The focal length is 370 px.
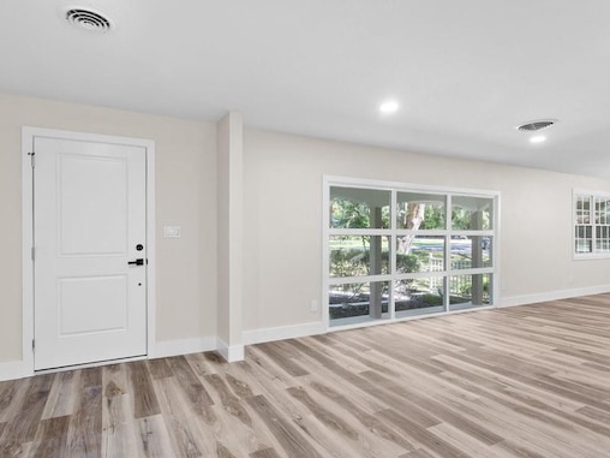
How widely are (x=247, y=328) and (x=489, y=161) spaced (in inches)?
190

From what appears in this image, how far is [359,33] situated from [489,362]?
3.22m

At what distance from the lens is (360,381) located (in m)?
3.13

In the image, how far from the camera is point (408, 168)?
5.48 m

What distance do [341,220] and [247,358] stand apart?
7.23ft

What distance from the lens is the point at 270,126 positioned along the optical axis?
418 cm

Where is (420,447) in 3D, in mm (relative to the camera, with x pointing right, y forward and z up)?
(680, 2175, -1290)

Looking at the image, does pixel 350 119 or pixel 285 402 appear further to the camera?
pixel 350 119

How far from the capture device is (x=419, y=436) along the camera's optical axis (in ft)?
7.51

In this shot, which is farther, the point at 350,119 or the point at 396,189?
the point at 396,189

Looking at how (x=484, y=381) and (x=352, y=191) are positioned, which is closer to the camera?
(x=484, y=381)

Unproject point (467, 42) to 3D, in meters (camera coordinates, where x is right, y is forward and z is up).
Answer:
(1.03, 2.42, 1.18)

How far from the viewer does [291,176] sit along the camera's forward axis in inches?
177

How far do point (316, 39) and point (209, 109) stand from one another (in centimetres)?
160

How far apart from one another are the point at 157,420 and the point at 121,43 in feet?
8.16

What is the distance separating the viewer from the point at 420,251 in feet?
18.4

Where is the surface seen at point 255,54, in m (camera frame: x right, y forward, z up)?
(-0.34, 2.51, 1.19)

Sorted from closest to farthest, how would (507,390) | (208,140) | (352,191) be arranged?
(507,390) → (208,140) → (352,191)

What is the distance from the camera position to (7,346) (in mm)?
3004

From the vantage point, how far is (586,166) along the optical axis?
22.3 feet

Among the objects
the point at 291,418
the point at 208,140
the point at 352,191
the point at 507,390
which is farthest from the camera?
the point at 352,191

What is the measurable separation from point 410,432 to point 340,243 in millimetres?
2826

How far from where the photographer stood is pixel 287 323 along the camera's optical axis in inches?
175
